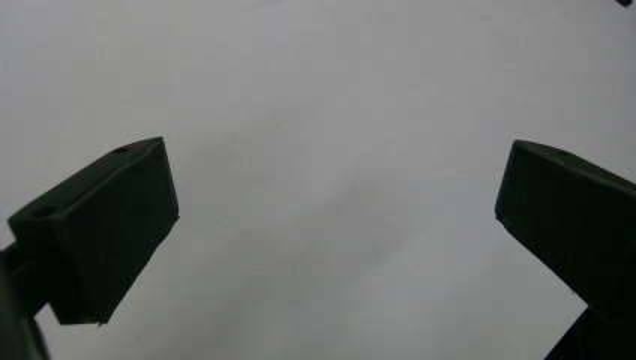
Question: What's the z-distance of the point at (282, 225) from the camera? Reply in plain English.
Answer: Depth: 169 mm.

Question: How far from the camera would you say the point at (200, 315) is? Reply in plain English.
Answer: It's roughly 143 mm from the lens.

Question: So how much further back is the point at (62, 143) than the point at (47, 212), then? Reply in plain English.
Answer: Around 122 mm, I think.

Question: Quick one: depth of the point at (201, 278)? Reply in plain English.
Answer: 151 mm.

